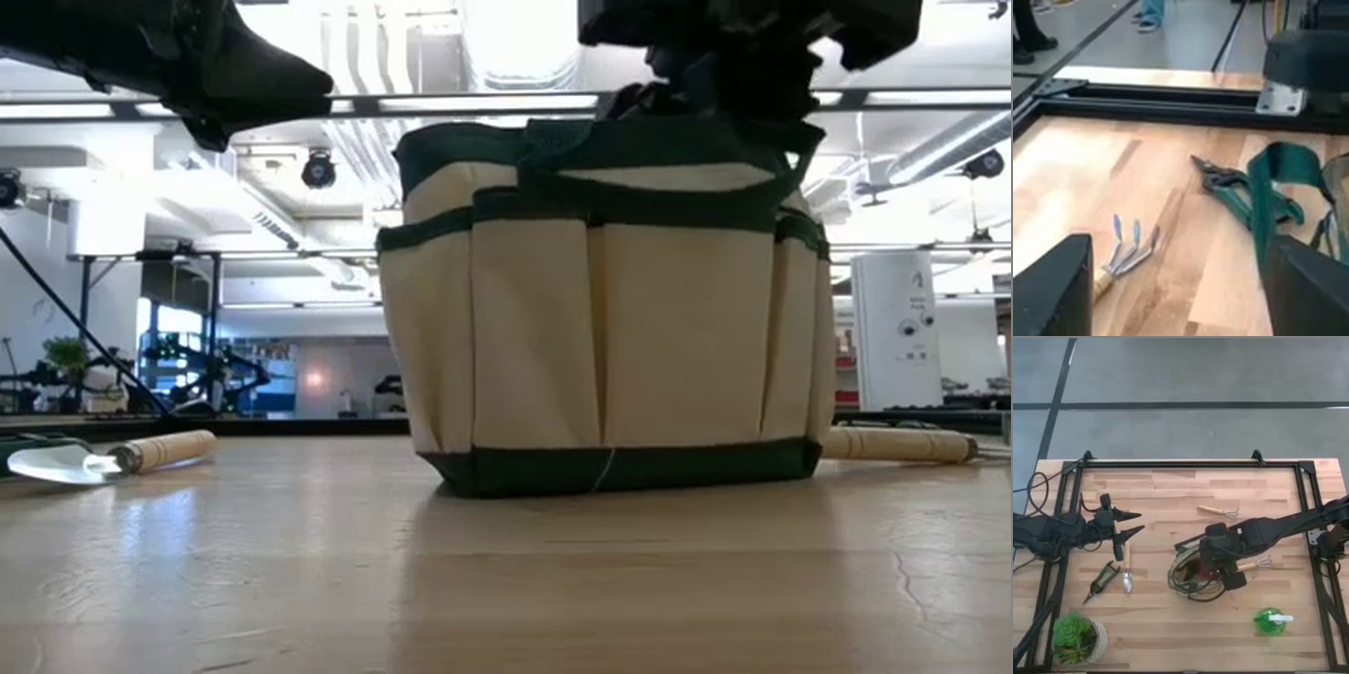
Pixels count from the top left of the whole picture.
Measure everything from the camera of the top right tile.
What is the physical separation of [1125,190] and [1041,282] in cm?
51.4

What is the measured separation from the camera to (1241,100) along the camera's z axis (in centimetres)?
74.9

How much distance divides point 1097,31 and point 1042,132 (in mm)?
3348

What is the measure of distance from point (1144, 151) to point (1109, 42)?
3.19 metres

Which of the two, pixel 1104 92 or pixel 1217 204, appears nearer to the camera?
pixel 1217 204

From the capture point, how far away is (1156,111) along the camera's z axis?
0.73 metres

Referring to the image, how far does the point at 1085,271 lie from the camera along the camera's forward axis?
90mm

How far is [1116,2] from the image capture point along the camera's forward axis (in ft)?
14.75

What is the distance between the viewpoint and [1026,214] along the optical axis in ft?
1.85

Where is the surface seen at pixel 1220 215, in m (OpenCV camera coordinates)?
(0.035, 0.044, 0.552)

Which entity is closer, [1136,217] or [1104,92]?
[1136,217]

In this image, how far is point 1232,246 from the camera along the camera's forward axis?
0.51 meters

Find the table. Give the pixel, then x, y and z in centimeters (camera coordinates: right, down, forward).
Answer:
(1069, 181), at (-11.9, 1.4, 61.6)

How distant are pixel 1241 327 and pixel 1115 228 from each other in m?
0.16

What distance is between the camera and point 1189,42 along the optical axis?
367.9cm

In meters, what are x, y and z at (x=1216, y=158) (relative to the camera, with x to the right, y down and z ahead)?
(0.037, -0.011, 0.648)

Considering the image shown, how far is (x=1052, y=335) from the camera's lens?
0.07m
